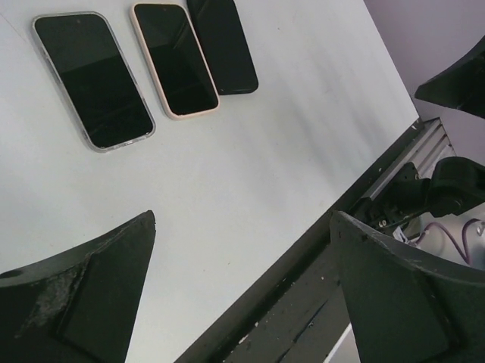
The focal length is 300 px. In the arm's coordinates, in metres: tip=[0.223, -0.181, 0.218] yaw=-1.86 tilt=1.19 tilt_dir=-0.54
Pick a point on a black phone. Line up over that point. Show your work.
Black phone: at (214, 18)
Where the gripper would land: (146, 238)
Offset right in the image ≈ 0.069 m
Offset up in the image ≈ 0.305 m
Image right, in the arm's axes = (cos(yaw), sin(yaw)) = (cos(-1.86), sin(-1.86)) = (-0.285, -0.958)
Image up, in the arm's axes = (-sin(yaw), cos(yaw)) = (0.958, -0.285)
Move = offset right × image right + offset up × image up = 0.069 × (-0.285, -0.958) + 0.305 × (0.958, -0.285) = (0.273, -0.153) m
New position = tip + move = (0.223, -0.181) + (0.273, -0.153) = (0.496, -0.334) m
Length of the move = √(0.273² + (-0.153)²) = 0.313 m
Lined up to begin with (within 0.02 m)? 0.313 ≥ 0.02, so no
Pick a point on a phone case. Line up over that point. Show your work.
Phone case: at (46, 56)
Where the gripper would land: (146, 238)
Offset right in the image ≈ -0.115 m
Offset up in the image ≈ 0.180 m
Image right, in the arm's axes = (cos(yaw), sin(yaw)) = (cos(-1.86), sin(-1.86)) = (-0.285, -0.958)
Image up, in the arm's axes = (-sin(yaw), cos(yaw)) = (0.958, -0.285)
Move = offset right × image right + offset up × image up = -0.115 × (-0.285, -0.958) + 0.180 × (0.958, -0.285) = (0.205, 0.059) m
New position = tip + move = (0.223, -0.181) + (0.205, 0.059) = (0.428, -0.122) m
Length of the move = √(0.205² + 0.059²) = 0.213 m
Lined up to begin with (within 0.02 m)? 0.213 ≥ 0.02, so no
